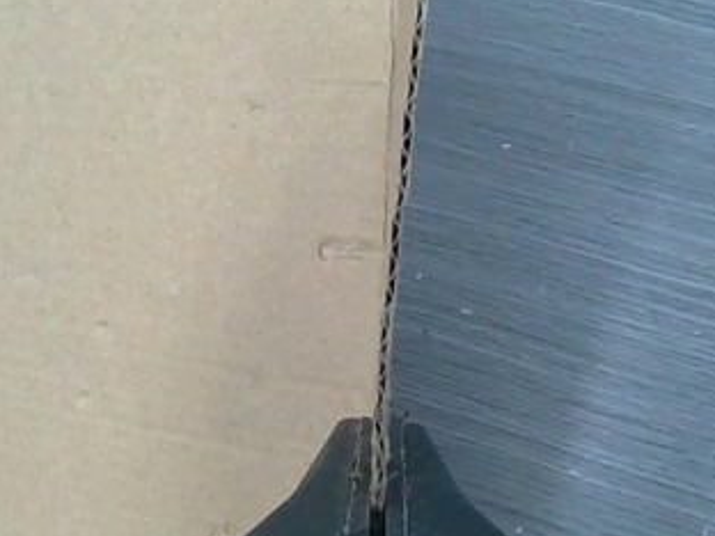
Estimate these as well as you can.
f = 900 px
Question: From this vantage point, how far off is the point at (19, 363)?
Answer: 7.6 inches

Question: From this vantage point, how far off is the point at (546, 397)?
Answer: 11.5 inches

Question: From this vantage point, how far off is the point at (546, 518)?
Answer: 10.9 inches

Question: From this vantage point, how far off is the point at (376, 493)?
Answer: 4.2 inches

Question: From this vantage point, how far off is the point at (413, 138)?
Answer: 13.2 inches

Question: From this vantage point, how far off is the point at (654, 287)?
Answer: 11.7 inches

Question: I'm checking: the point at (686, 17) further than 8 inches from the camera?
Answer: yes

